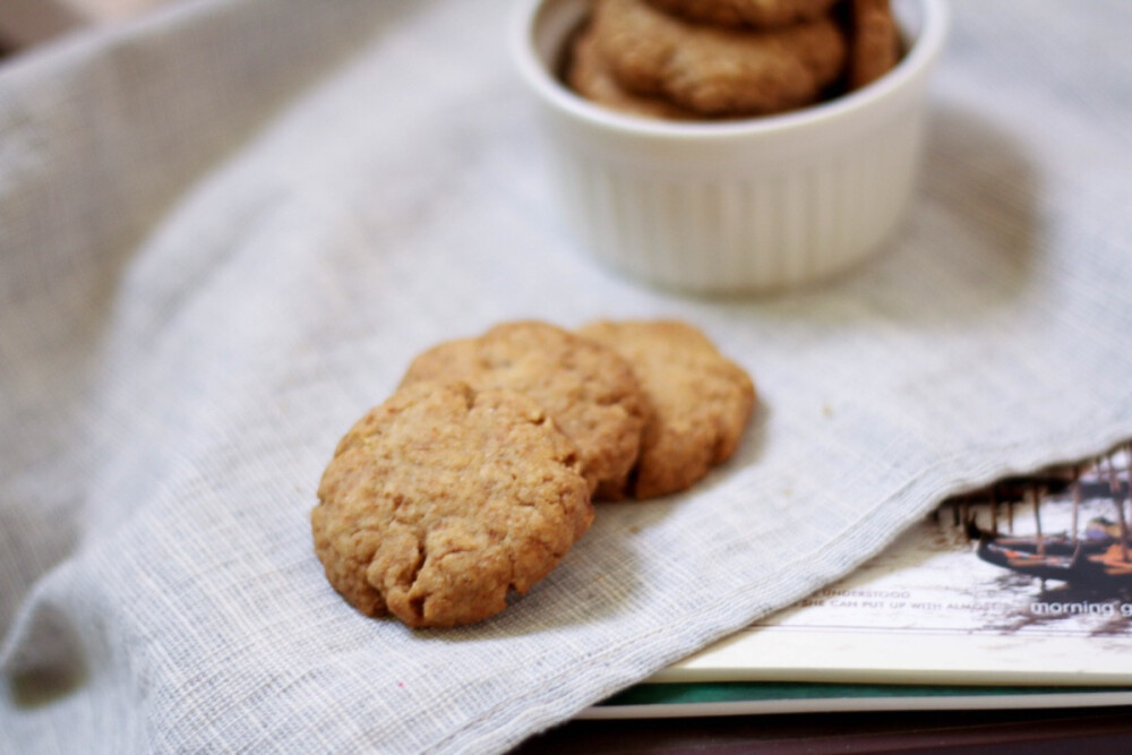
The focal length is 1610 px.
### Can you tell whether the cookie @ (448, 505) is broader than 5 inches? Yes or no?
no

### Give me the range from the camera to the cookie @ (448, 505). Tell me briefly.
About 12.9 inches.

